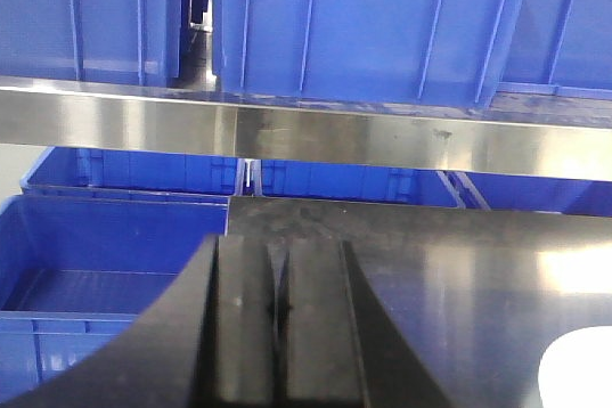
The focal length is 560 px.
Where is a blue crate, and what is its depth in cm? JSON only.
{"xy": [377, 24], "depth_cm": 59.7}
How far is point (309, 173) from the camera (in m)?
1.424
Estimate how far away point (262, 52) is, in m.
0.608
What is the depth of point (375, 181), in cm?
145.4
